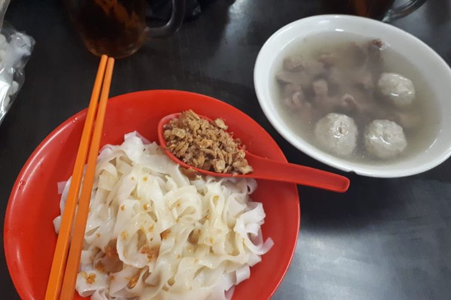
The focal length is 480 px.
How far does the camera sit from the clear broth soup?
Options: 7.3 inches | 10.5 inches | 15.2 inches
Answer: 15.2 inches
At what distance from the camera does the red plastic spoon appear?
Options: 12.2 inches | 22.3 inches | 40.9 inches | 75.0 inches
Answer: 12.2 inches
Roughly how much farther back than pixel x=26, y=195 is pixel x=167, y=42?
Options: 5.1 inches | 14.2 inches | 10.1 inches | 7.1 inches
Answer: 5.1 inches
How far from the camera would you say the meatball seen at x=337, y=133 is?
Options: 3.0 inches | 13.6 inches | 5.0 inches | 8.2 inches
Answer: 13.6 inches
What is the distance between the camera and pixel x=82, y=165?
Options: 6.8 inches | 4.0 inches | 11.5 inches
Answer: 11.5 inches
Checking: how far is pixel x=142, y=180 from my camera right now?
Options: 12.2 inches | 8.2 inches
Answer: 12.2 inches
